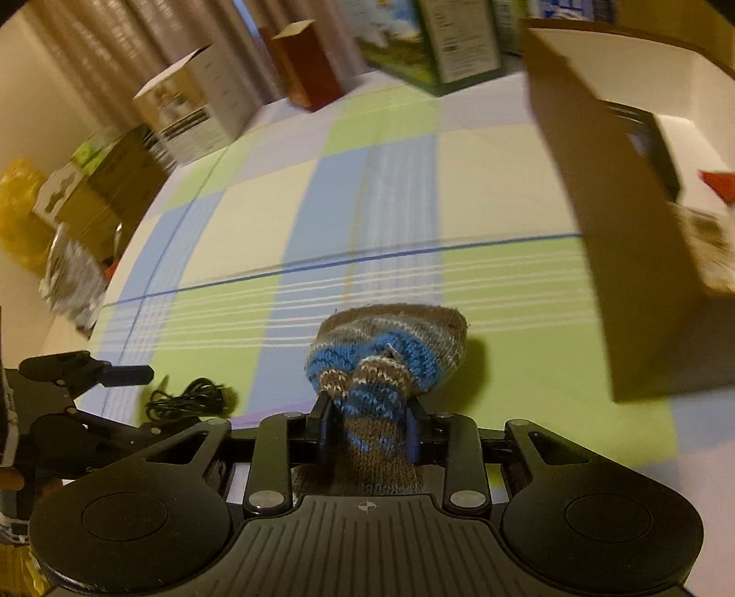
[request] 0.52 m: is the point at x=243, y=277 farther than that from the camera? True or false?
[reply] false
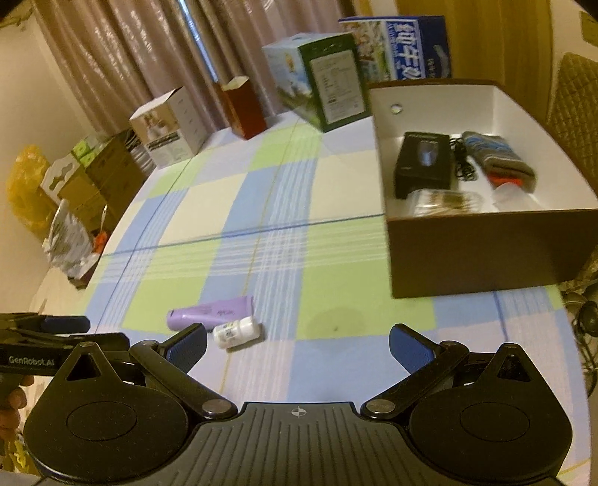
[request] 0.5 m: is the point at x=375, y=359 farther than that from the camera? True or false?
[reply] false
